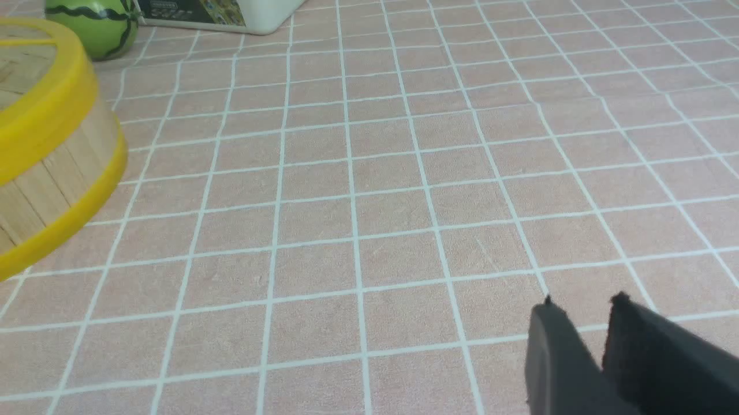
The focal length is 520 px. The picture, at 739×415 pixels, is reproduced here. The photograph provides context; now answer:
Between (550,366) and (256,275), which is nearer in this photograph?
(550,366)

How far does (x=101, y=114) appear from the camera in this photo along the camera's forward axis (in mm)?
355

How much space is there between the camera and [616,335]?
0.332 feet

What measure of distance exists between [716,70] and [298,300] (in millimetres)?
390

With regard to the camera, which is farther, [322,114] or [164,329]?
[322,114]

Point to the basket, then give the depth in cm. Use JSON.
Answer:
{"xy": [52, 184], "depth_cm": 31.3}

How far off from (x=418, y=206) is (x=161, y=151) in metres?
0.204

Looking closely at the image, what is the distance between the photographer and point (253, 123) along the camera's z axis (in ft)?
1.378

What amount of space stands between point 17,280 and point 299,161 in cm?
18.8

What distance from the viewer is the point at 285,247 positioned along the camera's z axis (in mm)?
317

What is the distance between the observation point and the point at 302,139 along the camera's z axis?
40.0 cm

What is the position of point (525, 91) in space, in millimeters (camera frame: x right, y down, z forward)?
(118, -102, 428)

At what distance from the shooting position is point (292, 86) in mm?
458

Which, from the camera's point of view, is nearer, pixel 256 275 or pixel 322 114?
pixel 256 275

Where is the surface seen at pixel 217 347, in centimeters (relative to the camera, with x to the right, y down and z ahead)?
(-8.3, 6.7, 26.8)

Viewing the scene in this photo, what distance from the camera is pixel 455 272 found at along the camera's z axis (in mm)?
295

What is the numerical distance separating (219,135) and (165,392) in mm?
218

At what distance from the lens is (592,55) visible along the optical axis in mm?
464
